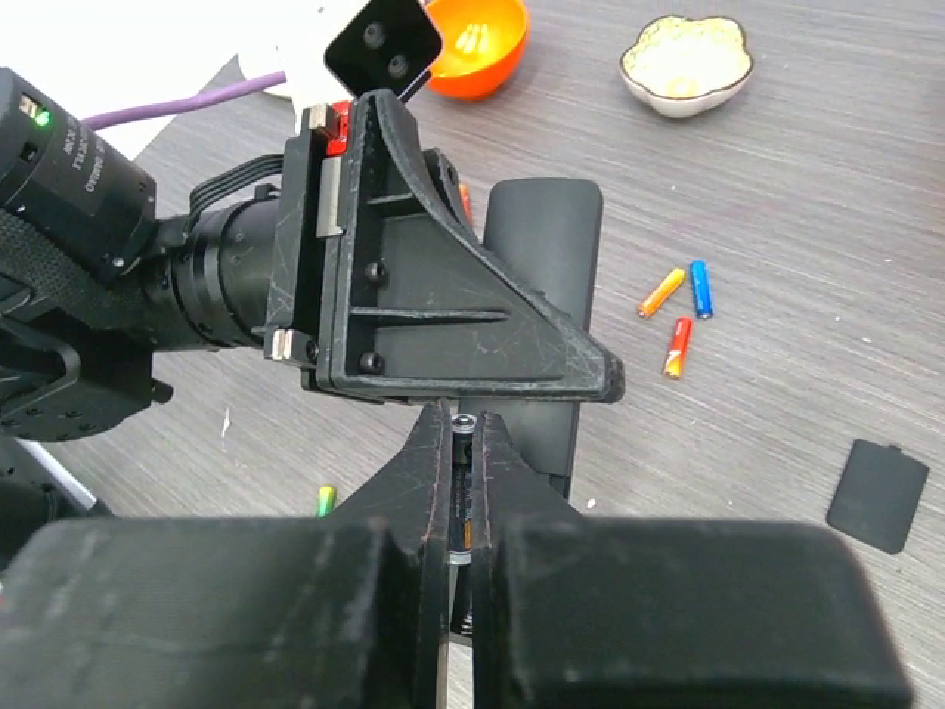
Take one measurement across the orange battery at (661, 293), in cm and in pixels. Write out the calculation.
True size: about 4.5 cm
Endpoints: (640, 316), (683, 270)
Apparent size = sqrt((683 - 640)^2 + (316 - 270)^2) = 63 px
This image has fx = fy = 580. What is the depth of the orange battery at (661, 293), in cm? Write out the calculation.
Distance = focal length * true size / apparent size = 580 * 4.5 / 63 = 41.4 cm
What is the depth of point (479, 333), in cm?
17.8
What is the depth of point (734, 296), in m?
0.397
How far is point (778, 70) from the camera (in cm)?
47.1
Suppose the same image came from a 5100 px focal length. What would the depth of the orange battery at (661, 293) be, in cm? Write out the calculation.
Distance = focal length * true size / apparent size = 5100 * 4.5 / 63 = 364.3 cm
